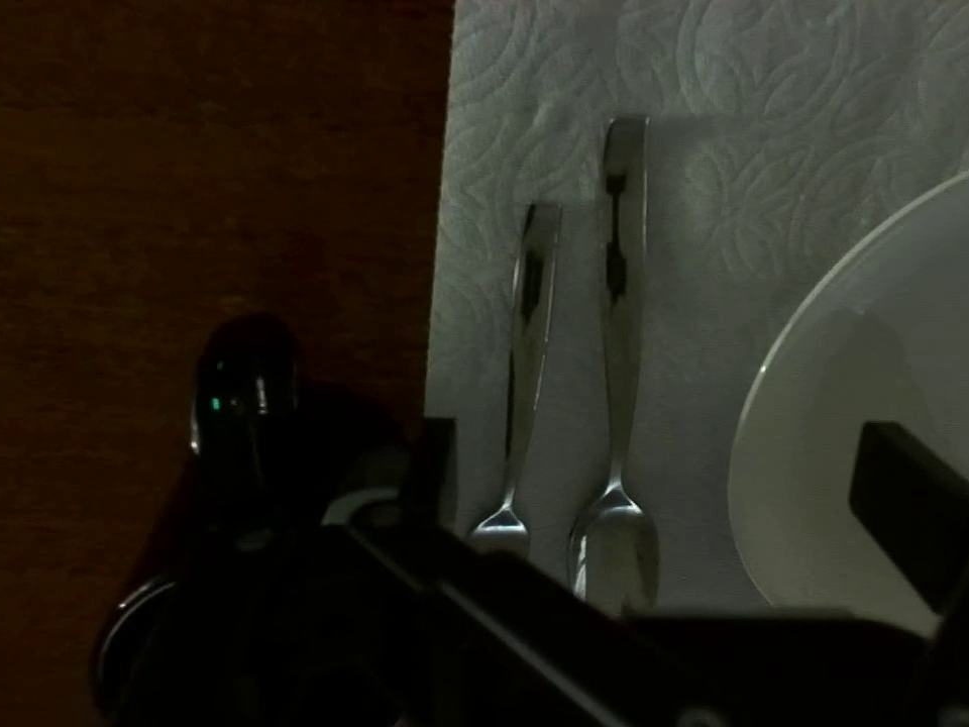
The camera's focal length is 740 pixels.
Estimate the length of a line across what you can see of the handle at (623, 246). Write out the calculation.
Physical size ~ 12.7 cm
Edge pixels: (622, 470), (625, 117)
Size in pixels = sqrt((625 - 622)**2 + (470 - 117)**2) = 353 px
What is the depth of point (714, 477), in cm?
29.2
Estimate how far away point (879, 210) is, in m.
0.252
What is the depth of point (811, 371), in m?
0.261
